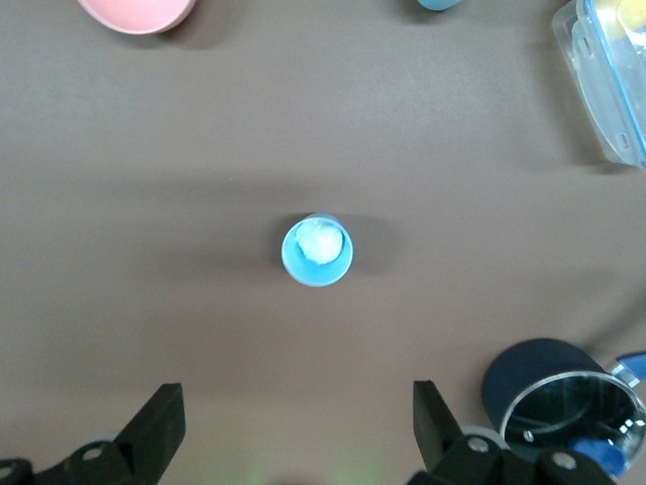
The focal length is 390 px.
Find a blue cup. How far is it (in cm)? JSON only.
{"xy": [313, 272], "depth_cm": 47.1}
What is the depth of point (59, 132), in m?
0.478
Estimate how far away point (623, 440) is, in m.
0.485
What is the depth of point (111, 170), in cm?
48.7
